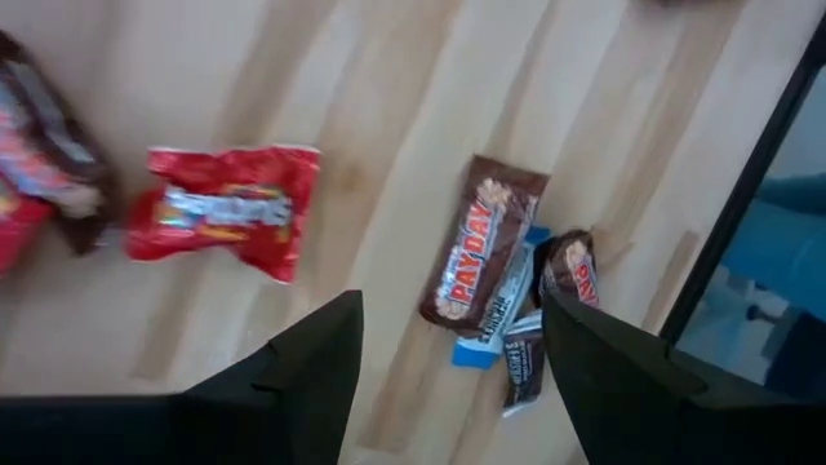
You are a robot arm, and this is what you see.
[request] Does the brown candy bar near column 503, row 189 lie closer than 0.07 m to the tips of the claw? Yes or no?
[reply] no
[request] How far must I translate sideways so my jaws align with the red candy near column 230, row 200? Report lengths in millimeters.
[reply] 95 mm left
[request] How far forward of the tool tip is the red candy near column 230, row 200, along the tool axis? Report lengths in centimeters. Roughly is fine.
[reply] ~9 cm
